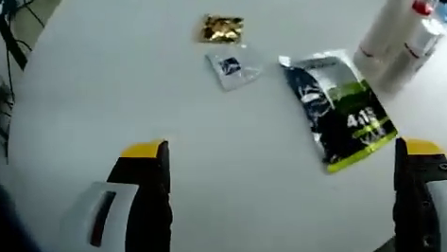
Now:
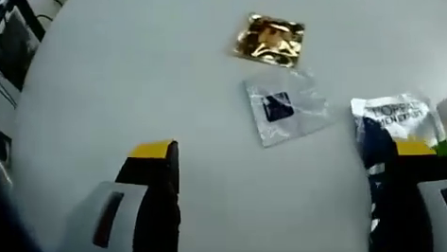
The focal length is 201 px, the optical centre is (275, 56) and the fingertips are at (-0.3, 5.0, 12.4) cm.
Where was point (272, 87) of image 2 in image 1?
[225, 55]
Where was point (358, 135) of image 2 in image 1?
[287, 77]
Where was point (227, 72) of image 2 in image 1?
[194, 51]
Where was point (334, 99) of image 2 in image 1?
[268, 58]
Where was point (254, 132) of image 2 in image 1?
[217, 83]
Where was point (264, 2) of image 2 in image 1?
[214, 4]
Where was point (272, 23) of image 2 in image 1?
[221, 19]
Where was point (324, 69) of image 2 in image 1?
[259, 42]
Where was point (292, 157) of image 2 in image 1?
[244, 95]
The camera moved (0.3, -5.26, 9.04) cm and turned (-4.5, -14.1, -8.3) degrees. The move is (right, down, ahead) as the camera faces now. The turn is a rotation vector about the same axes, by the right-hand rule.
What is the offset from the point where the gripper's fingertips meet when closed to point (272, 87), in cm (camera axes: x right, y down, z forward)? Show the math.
In image 1: (225, 55)
Lens distortion: small
With the camera's turn undone = (225, 55) rotated by (4.5, 14.1, 8.3) degrees = (277, 36)
Disparity in y = 36 - 87 = -51 px
Pixels from centre = 36 - 56 = -20 px
Depth = (focal length · move down - pixels from centre · move ahead) / disparity = (201 · (-5.26) - (-20) · 9.04) / (-51) = (-1057.26 - (-180.8)) / (-51) = -876.46 / (-51) = 17.2 cm
Right of the camera = (x - centre x) · depth / focal length = (272 - 275) · 17.2 / 201 = -0.3 cm
Down from the camera = (y - centre y) · depth / focal length = (87 - 56) · 17.2 / 201 = 2.7 cm
From the fingertips = (right, down, depth) - fingertips = (-0.3, 2.7, 17.2) - (-0.3, 5.0, 12.4) = (0.0, -2.3, 4.8) cm
Would the fingertips close on that exact spot? no
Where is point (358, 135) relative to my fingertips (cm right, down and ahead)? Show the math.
In image 1: (287, 77)
Lens distortion: too large to triangulate
Depth by eye ≈ 14.9 cm
Right of the camera ≈ 7.0 cm
Down from the camera ≈ 6.6 cm
From the fingertips = (right, down, depth) - fingertips = (7.0, 6.6, 14.9) - (-0.3, 5.0, 12.4) = (7.3, 1.6, 2.5) cm
Would the fingertips close on that exact spot? no
